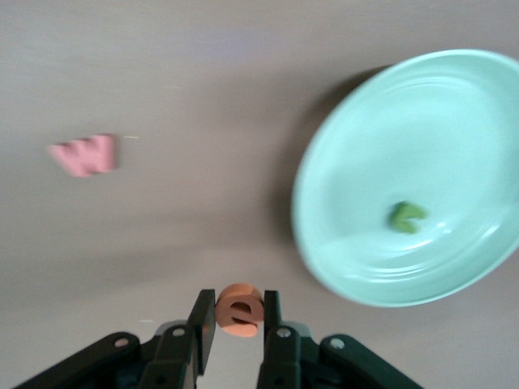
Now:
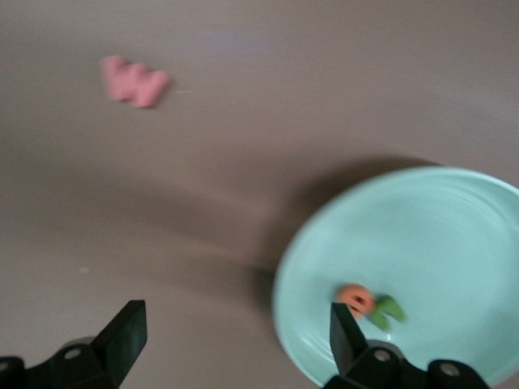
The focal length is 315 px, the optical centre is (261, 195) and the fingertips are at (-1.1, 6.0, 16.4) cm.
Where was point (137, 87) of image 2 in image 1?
[91, 159]
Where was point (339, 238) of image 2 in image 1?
[336, 169]
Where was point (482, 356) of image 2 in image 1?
[515, 205]
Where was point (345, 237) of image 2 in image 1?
[342, 166]
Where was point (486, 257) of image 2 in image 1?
[472, 121]
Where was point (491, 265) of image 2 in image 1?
[481, 125]
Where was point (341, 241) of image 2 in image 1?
[339, 171]
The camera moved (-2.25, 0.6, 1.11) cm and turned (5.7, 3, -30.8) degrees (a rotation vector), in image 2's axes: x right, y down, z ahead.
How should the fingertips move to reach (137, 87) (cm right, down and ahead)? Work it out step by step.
In image 1: (91, 159)
Lens distortion: small
With the camera's turn undone = (91, 159) rotated by (-5.7, -3, 30.8) degrees = (109, 102)
Shift in x = 109 − 137 = -28 px
Pixels from centre = 109 − 261 = -152 px
Depth = (focal length × move right − pixels from centre × move ahead) ÷ shift = (315 × (-2.25) − (-152) × 1.11) ÷ (-28) = (-708.75 − (-168.72)) ÷ (-28) = -540.03 ÷ (-28) = 19.3 cm
Right of the camera = (x − centre x) × depth ÷ focal length = (137 − 261) × 19.3 ÷ 315 = -7.6 cm
Down from the camera = (y − centre y) × depth ÷ focal length = (87 − 195) × 19.3 ÷ 315 = -6.6 cm
Offset = (right, down, depth) − fingertips = (-7.6, -6.6, 19.3) − (-1.1, 6.0, 16.4) = (-6.5, -12.6, 2.9) cm
If I closed now, would that point be between the fingertips? no
